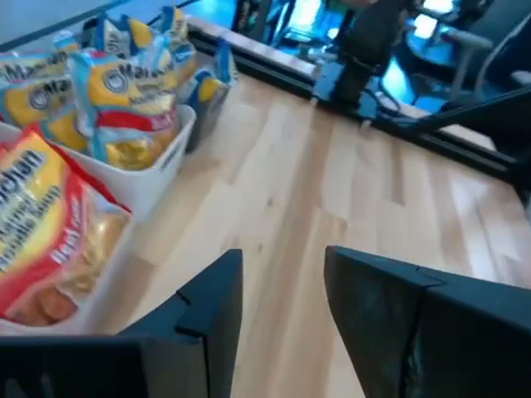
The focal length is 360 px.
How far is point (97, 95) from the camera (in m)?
0.290
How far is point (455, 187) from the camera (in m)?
0.625
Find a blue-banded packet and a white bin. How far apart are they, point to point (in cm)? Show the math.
Blue-banded packet: pixel (29, 100), depth ≈ 31.3 cm
White bin: pixel (137, 188), depth ≈ 31.9 cm
Offset across the image ≈ 12.3 cm
Depth offset = 31.9 − 31.3 = 0.6 cm
Total distance = √(offset across the image² + depth offset²) = √(12.3² + 0.6²) = 12.3 cm
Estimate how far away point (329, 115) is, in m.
0.684
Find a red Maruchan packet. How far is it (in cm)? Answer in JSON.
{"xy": [11, 258], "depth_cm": 21.5}
